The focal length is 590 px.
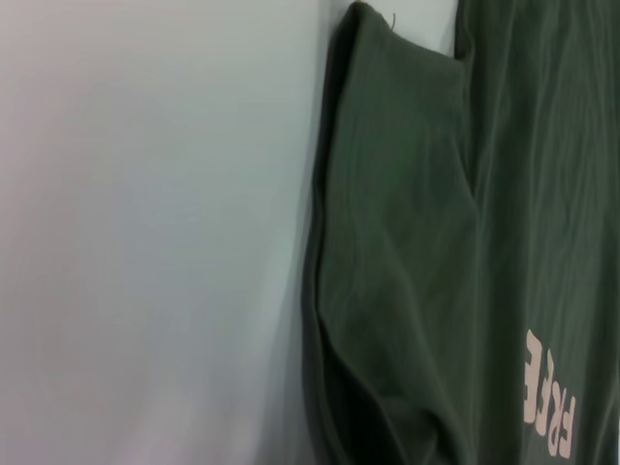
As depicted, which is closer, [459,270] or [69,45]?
[69,45]

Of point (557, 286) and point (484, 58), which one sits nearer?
point (484, 58)

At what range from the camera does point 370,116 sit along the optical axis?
20.7cm

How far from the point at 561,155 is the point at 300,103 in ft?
0.97

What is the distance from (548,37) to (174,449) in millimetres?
354

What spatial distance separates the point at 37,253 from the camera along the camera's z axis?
0.11 meters

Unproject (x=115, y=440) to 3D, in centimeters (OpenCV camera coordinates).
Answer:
(-3.9, 4.3, 12.5)

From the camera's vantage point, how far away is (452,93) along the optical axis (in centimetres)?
25.5

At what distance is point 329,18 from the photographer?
0.619ft

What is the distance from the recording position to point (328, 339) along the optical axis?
0.613 feet

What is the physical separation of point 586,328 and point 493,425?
0.802 feet

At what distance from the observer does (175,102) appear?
0.451 feet

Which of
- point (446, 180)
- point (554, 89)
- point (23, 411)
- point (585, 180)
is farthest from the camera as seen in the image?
point (585, 180)

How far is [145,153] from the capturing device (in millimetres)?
131

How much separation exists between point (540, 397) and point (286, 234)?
0.28 metres

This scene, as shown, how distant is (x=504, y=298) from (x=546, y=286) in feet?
0.41

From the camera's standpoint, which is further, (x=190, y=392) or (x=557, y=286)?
(x=557, y=286)

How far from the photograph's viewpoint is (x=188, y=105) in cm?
14.1

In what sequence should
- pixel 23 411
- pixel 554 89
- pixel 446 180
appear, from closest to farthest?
pixel 23 411
pixel 446 180
pixel 554 89

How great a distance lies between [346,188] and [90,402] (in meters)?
0.11

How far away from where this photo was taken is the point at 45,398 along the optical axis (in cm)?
11.2

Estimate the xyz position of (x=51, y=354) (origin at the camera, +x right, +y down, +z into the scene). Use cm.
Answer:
(-4.8, 2.2, 11.4)

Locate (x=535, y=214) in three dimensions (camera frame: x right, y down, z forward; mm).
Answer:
(142, -13, 364)
